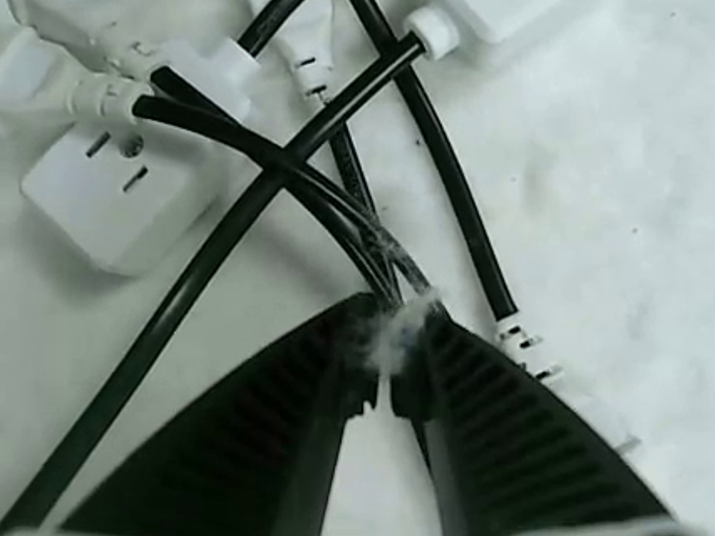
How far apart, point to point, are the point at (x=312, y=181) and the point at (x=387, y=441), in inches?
2.4 inches
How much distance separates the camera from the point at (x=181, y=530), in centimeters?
8.5 centimeters
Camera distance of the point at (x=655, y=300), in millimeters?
169 millimeters
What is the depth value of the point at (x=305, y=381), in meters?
0.116 meters
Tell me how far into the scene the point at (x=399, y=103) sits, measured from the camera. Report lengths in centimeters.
18.1 centimeters
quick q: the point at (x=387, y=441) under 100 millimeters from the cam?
no
